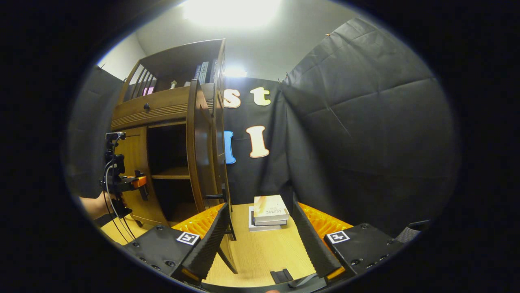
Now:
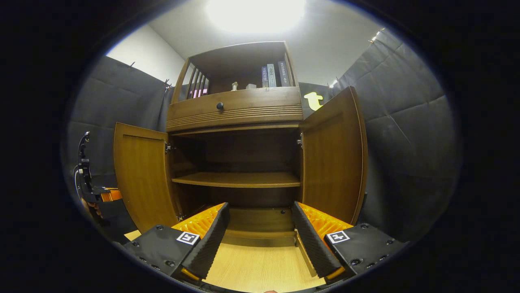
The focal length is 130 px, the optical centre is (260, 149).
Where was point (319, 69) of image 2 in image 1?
[272, 65]
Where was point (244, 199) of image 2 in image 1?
[184, 193]
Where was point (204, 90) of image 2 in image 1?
[151, 88]
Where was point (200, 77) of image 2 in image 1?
[147, 77]
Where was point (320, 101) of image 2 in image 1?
[266, 95]
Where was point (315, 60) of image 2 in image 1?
[270, 56]
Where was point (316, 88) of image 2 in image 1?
[265, 83]
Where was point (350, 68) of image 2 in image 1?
[300, 63]
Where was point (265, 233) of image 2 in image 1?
hidden
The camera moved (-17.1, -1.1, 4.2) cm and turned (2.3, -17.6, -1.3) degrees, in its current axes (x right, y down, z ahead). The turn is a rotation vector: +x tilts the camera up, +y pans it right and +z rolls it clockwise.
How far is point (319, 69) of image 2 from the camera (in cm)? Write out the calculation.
Same point in image 1: (272, 65)
Lens distortion: too large to triangulate
Estimated depth: about 130.7 cm
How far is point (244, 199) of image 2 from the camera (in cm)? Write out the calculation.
Same point in image 1: (184, 193)
Lens distortion: too large to triangulate
Estimated depth: about 78.3 cm
